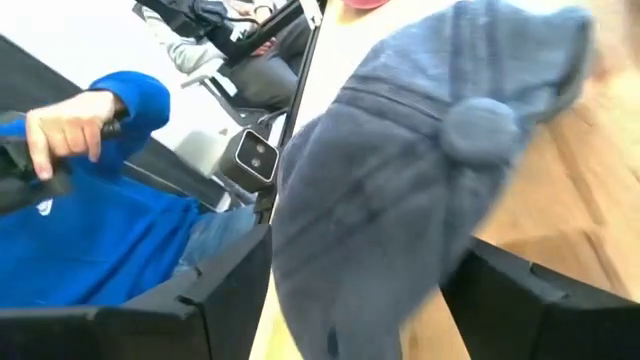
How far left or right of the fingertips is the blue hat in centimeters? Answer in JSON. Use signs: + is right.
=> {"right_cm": 0.8}
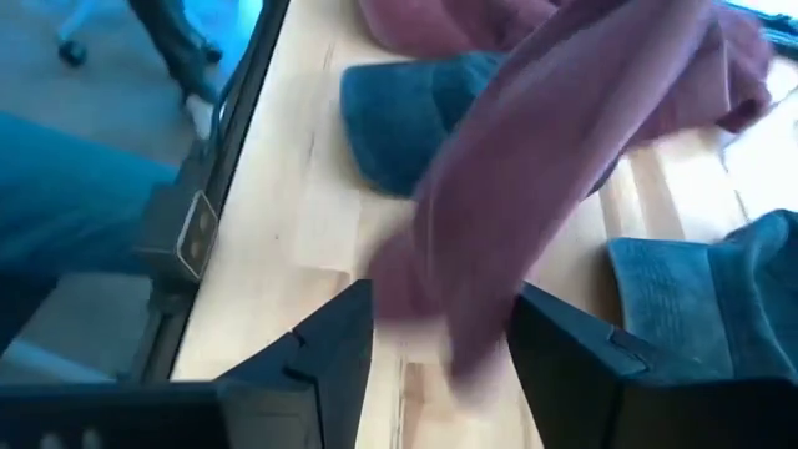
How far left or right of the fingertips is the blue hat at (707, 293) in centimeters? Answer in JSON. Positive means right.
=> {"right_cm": 20.8}
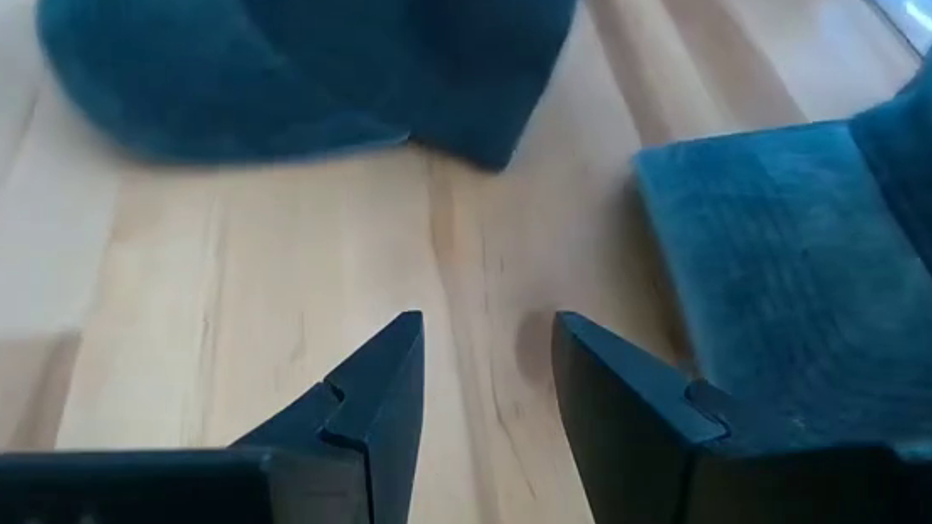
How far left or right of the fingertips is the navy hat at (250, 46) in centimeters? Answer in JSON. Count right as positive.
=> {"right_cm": -8.3}
